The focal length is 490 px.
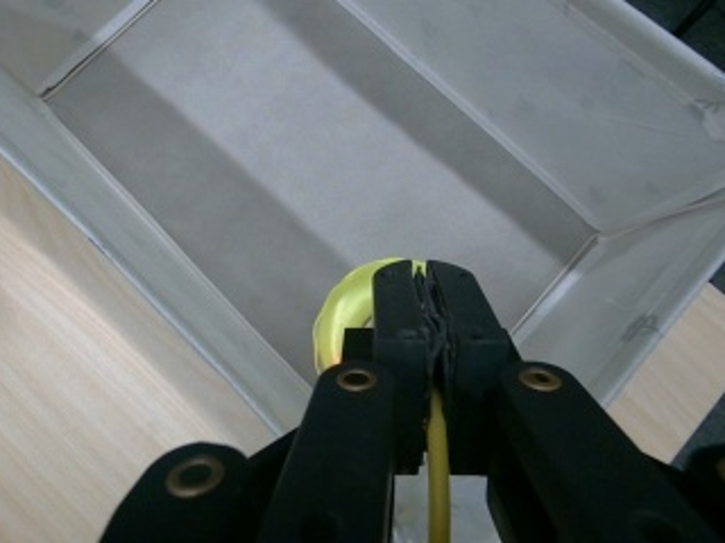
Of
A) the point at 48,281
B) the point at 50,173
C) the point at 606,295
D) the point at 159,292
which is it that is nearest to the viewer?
the point at 159,292

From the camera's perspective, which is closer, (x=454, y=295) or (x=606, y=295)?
(x=454, y=295)

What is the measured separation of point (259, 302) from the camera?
41.7cm

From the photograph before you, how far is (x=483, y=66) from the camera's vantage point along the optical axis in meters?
0.386

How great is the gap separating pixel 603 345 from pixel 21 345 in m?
0.448

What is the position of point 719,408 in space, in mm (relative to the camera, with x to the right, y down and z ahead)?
(756, 290, 1013)

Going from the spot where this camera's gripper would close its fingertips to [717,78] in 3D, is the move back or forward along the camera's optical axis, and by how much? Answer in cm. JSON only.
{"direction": "forward", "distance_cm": 13.0}

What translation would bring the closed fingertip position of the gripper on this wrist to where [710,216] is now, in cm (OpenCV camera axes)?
(18.1, -3.9, 15.4)

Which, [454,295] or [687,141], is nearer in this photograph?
[454,295]

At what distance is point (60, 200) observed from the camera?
23.3 centimetres

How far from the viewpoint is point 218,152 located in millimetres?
438

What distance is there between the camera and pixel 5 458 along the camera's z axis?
0.406 meters

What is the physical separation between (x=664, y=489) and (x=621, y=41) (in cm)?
28.9

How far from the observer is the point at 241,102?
44.5 cm

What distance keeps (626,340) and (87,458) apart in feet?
1.344

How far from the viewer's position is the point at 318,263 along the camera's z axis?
42.1 centimetres

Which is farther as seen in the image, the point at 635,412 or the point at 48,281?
the point at 48,281

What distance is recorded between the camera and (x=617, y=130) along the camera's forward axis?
0.323 metres

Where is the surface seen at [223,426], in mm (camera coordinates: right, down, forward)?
(-114, 128, 406)

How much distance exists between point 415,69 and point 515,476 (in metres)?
0.433

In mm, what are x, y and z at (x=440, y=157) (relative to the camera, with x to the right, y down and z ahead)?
(69, -101, 433)

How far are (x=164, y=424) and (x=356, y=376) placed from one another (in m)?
0.384

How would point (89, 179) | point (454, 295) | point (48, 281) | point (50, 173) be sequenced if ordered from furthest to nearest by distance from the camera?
point (48, 281) > point (89, 179) > point (50, 173) > point (454, 295)

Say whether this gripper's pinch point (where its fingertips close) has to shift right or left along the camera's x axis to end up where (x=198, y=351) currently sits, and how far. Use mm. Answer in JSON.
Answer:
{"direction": "left", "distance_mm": 84}

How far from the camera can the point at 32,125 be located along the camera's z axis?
0.350 m

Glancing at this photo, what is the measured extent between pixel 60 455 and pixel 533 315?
40.7 centimetres

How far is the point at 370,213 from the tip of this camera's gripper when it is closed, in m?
0.320
